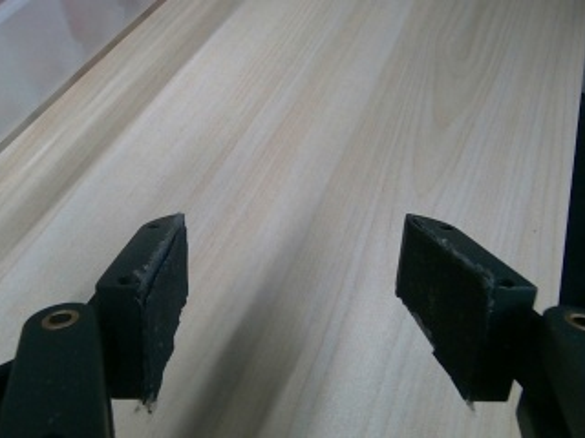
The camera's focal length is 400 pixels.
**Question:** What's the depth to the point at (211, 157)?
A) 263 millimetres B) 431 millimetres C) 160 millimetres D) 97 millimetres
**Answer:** C

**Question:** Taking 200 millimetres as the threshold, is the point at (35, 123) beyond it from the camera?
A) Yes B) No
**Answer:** B

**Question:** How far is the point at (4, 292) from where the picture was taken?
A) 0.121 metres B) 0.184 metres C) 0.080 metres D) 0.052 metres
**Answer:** A

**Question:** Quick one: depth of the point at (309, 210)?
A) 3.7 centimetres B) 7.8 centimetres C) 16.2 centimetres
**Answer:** C

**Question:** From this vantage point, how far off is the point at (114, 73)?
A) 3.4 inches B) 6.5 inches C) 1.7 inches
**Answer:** B

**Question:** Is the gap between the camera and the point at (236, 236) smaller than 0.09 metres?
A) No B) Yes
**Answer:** A

